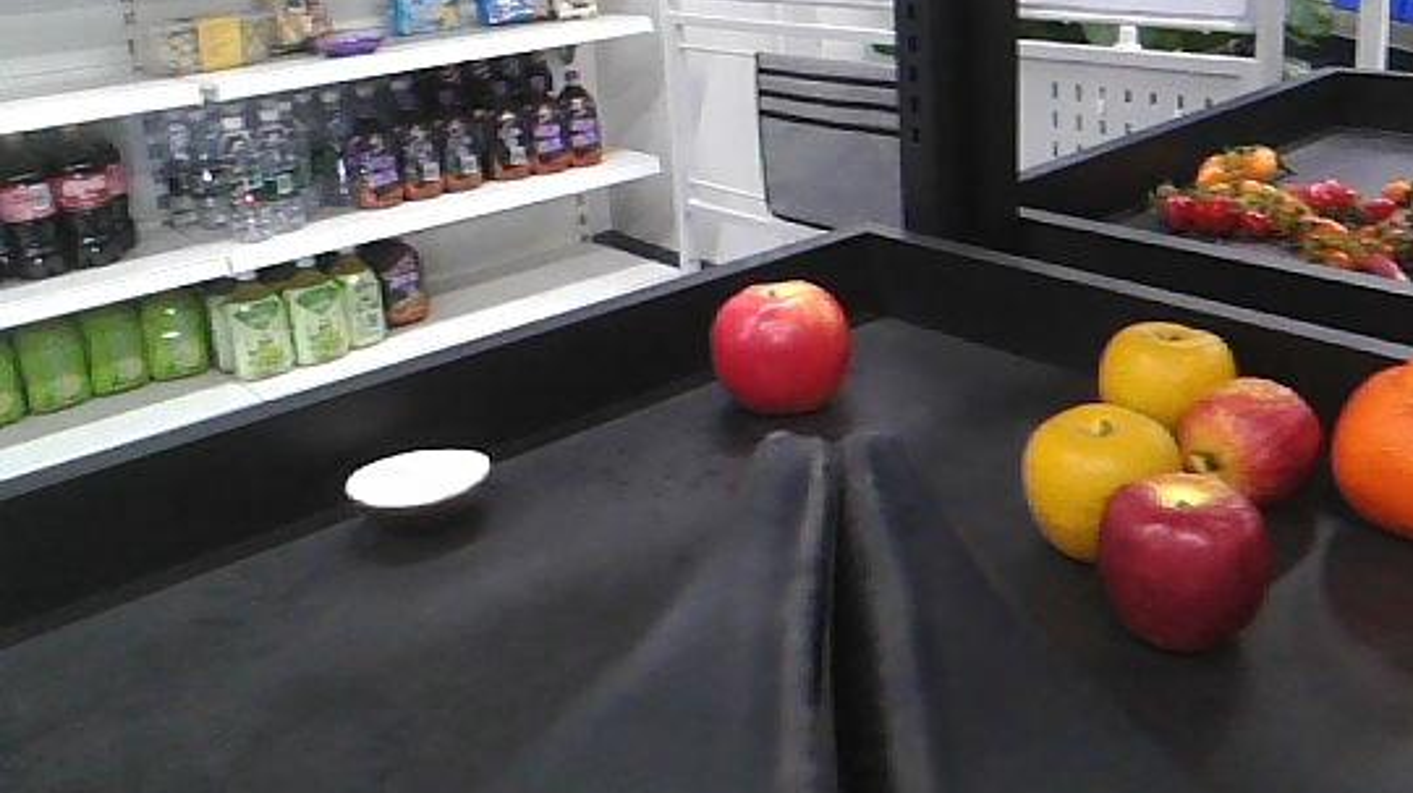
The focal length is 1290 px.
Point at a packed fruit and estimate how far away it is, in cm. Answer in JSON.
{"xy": [1231, 443], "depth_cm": 71.7}
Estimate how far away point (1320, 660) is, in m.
0.598
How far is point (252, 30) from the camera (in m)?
2.456
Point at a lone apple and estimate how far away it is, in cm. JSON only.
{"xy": [778, 344], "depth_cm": 84.9}
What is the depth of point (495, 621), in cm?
65.9
